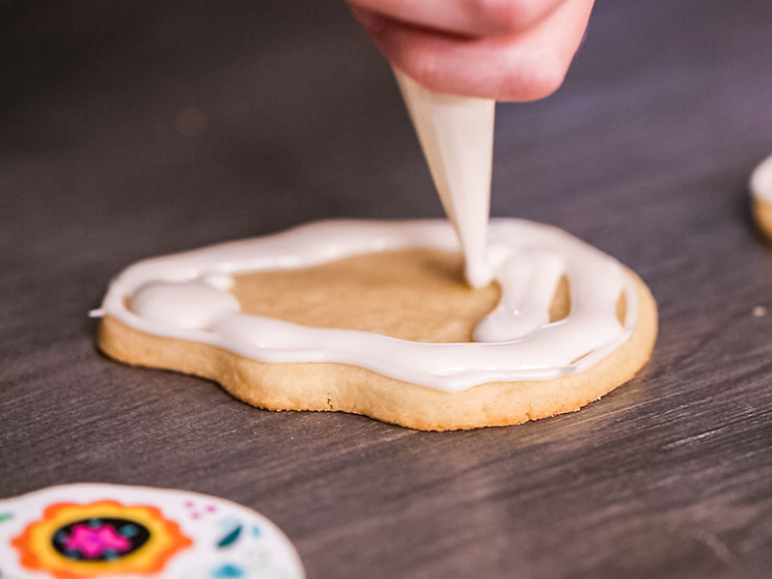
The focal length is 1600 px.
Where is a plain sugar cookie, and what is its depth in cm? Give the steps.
Pixel: (391, 323)
Endpoints: (101, 312), (653, 331)
Size in the image = sqrt((653 - 101)^2 + (331 - 312)^2) = 552 px
True size: about 9.2 cm
Depth = focal length * true size / size in the image = 1600 * 9.2 / 552 = 26.7 cm
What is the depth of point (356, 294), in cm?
27.5
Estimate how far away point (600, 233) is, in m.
0.309
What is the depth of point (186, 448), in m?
0.246
